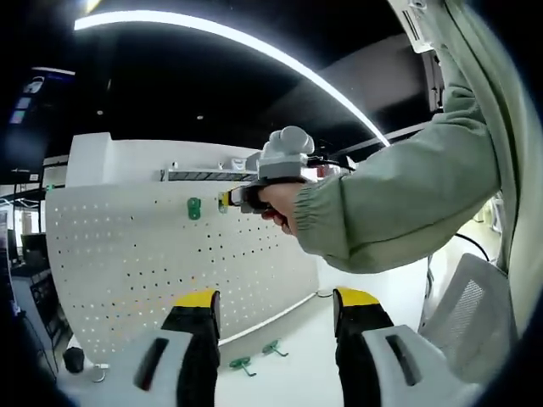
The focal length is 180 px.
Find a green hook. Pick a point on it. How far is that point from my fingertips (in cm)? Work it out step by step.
Where the fingertips would meet: at (271, 277), depth ≈ 12.4 cm
Green hook: at (194, 208), depth ≈ 33.3 cm
Ahead = object depth - fingertip depth = 33.3 - 12.4 = 20.9 cm
Right of the fingertips ≈ -15.7 cm
Down from the fingertips ≈ -5.0 cm
Straight-line distance = √(ahead² + right² + down²) = √(20.9² + (-15.7)² + (-5.0)²) = 26.6 cm
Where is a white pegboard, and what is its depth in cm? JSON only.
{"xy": [127, 254], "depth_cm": 23.1}
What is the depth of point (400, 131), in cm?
383.8
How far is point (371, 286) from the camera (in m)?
0.50
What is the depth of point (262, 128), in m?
3.24
